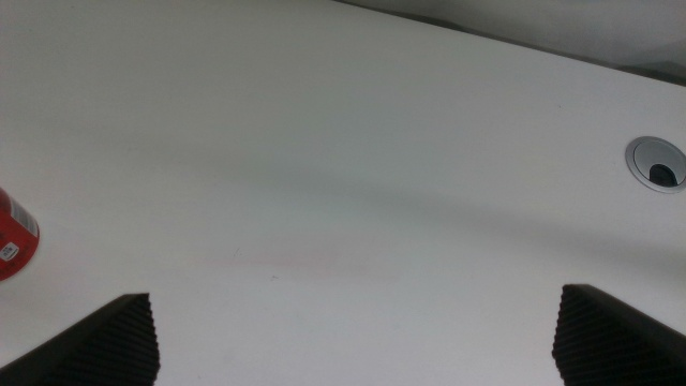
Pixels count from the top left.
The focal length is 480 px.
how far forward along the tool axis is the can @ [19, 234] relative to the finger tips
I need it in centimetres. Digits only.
18.8
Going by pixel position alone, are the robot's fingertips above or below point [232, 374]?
above
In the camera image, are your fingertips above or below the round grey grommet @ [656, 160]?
below
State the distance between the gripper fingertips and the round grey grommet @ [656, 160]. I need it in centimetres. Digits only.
39.7
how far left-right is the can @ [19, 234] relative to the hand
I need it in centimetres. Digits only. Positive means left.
21.8
